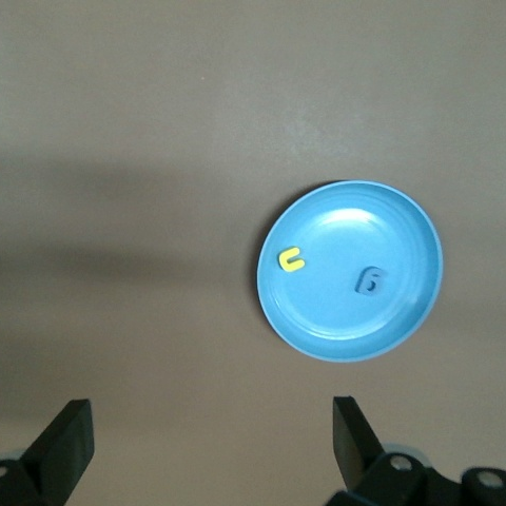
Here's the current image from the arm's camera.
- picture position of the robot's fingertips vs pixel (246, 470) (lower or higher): Higher
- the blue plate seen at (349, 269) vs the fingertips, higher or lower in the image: Higher
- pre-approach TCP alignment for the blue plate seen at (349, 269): Right 0.132 meters, up 0.011 meters
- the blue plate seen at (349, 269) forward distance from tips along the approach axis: 0.281 meters
